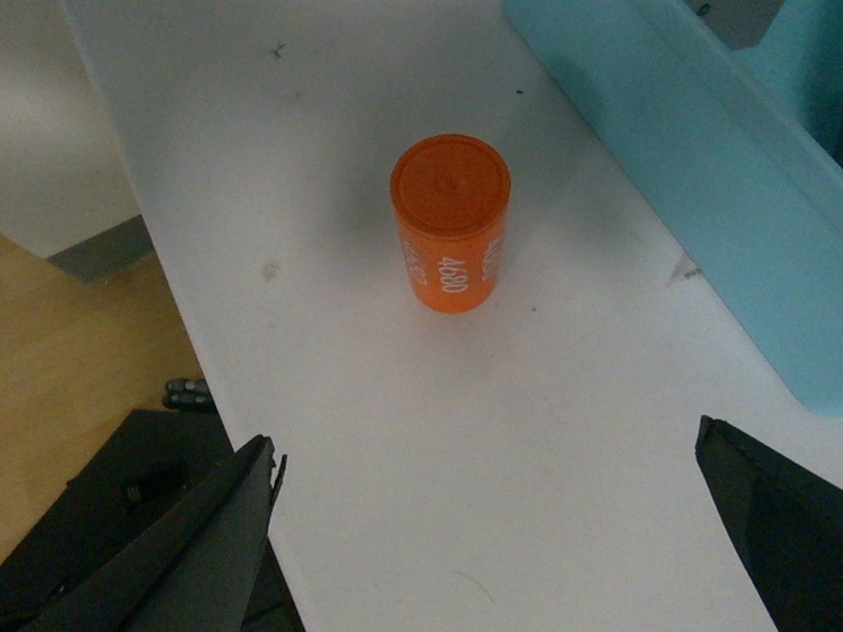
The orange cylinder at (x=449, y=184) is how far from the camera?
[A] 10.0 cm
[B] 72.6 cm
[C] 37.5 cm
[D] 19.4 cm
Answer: D
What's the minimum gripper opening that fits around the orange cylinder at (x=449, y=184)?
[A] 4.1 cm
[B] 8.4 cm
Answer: A
